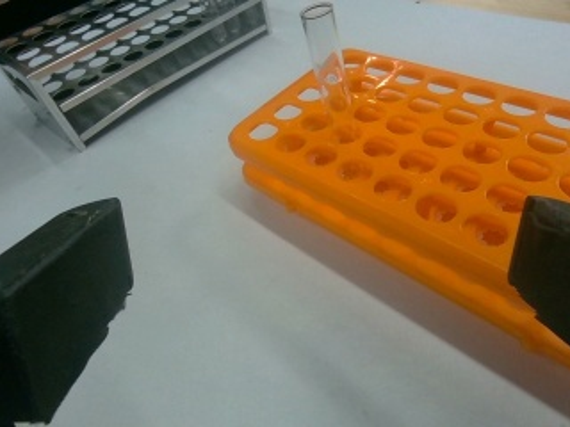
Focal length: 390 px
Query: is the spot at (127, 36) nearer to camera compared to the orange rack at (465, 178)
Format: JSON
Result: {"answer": false}
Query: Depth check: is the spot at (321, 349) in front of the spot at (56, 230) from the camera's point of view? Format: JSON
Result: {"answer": false}
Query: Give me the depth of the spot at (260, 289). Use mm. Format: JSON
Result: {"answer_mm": 216}
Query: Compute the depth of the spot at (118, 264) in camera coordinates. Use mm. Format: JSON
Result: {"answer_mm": 82}
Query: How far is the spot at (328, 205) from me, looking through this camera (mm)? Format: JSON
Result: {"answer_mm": 199}
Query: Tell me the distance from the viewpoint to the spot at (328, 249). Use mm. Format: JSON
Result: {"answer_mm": 226}
